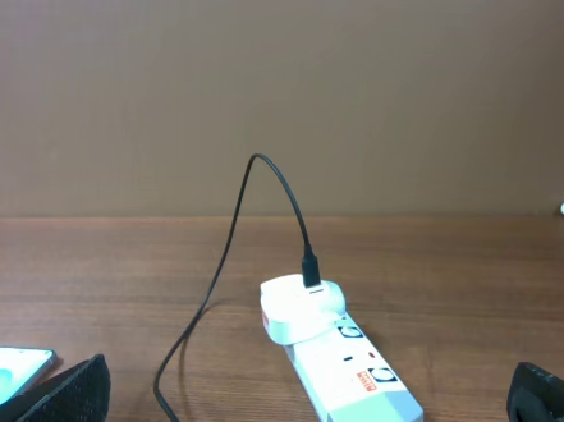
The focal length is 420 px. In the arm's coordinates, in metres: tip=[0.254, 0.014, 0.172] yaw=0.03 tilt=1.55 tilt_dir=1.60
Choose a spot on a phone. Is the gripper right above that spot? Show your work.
Phone: at (10, 368)
Spot straight below the gripper: below the image
Error right in the image ≈ -0.265 m
Error up in the image ≈ 0.194 m
Image right, in the arm's axes = (cos(yaw), sin(yaw)) = (cos(0.03), sin(0.03)) = (1.000, 0.030)
Image up, in the arm's axes = (-sin(yaw), cos(yaw)) = (-0.030, 1.000)
Move = error right × image right + error up × image up = -0.265 × (1.000, 0.030) + 0.194 × (-0.030, 1.000) = (-0.271, 0.186) m
Goal = tip + move = (0.254, 0.014) + (-0.271, 0.186) = (-0.017, 0.200) m
Length of the move = √((-0.271)² + 0.186²) = 0.329 m
Lined up (within 0.02 m)? 0.329 ≥ 0.02, so no
